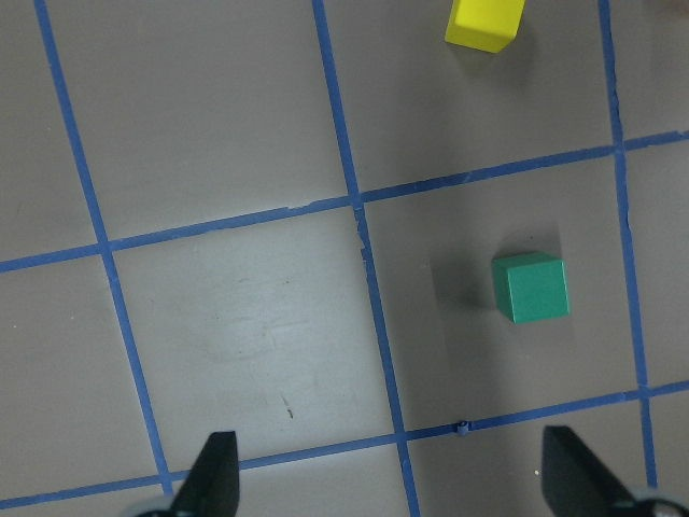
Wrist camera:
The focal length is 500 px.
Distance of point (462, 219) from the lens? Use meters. about 0.459 m
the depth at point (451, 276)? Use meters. about 0.467 m
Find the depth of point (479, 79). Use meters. about 0.439 m
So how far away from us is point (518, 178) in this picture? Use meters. about 0.452 m
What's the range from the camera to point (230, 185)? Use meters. about 0.455 m
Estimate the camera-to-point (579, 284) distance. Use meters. about 0.467 m
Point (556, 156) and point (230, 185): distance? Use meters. about 0.296 m
